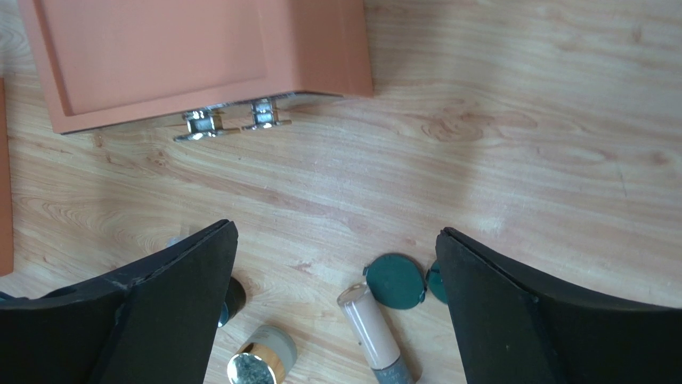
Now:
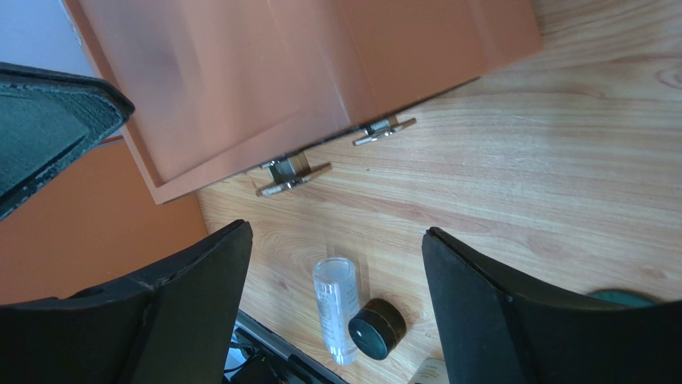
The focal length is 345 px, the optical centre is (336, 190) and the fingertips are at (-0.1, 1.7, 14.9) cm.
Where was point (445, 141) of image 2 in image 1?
[305, 144]
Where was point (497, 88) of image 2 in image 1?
[344, 115]
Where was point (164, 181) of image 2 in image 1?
[76, 112]
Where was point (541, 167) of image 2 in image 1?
[362, 171]
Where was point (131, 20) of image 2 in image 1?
out of view
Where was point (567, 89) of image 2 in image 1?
[382, 125]
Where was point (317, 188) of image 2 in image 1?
[186, 169]
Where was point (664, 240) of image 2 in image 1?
[417, 221]
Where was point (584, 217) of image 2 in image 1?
[381, 205]
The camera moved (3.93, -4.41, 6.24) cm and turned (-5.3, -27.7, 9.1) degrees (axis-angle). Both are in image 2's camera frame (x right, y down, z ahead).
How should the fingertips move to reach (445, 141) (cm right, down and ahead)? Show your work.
In image 1: (305, 144)
Lens distortion: small
Without the rotation = (305, 144) rotated by (5.3, 27.7, -9.1) degrees = (469, 98)
Parallax in y = 98 - 141 = -43 px
Pixels from centre = 98 - 190 = -92 px
Depth = (focal length · move down - pixels from centre · move ahead) / parallax = (345 · (-4.41) - (-92) · 6.24) / (-43) = (-1521.45 - (-574.08)) / (-43) = -947.37 / (-43) = 22.0 cm
Right of the camera = (x - centre x) · depth / focal length = (445 - 336) · 22.0 / 345 = 7.0 cm
Down from the camera = (y - centre y) · depth / focal length = (141 - 190) · 22.0 / 345 = -3.1 cm
Offset = (right, down, depth) - fingertips = (7.0, -3.1, 22.0) - (-0.1, 1.7, 14.9) = (7.1, -4.8, 7.1) cm
Would closing now pinch that exact spot? no
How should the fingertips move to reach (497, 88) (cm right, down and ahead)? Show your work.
In image 1: (344, 115)
Lens distortion: small
Without the rotation = (344, 115) rotated by (5.3, 27.7, -9.1) degrees = (512, 52)
Parallax in y = 52 - 88 = -36 px
Pixels from centre = 52 - 190 = -138 px
Depth = (focal length · move down - pixels from centre · move ahead) / parallax = (345 · (-4.41) - (-138) · 6.24) / (-36) = (-1521.45 - (-861.12)) / (-36) = -660.33 / (-36) = 18.3 cm
Right of the camera = (x - centre x) · depth / focal length = (497 - 336) · 18.3 / 345 = 8.5 cm
Down from the camera = (y - centre y) · depth / focal length = (88 - 190) · 18.3 / 345 = -5.4 cm
Offset = (right, down, depth) - fingertips = (8.5, -5.4, 18.3) - (-0.1, 1.7, 14.9) = (8.6, -7.1, 3.4) cm
Would closing now pinch that exact spot? no
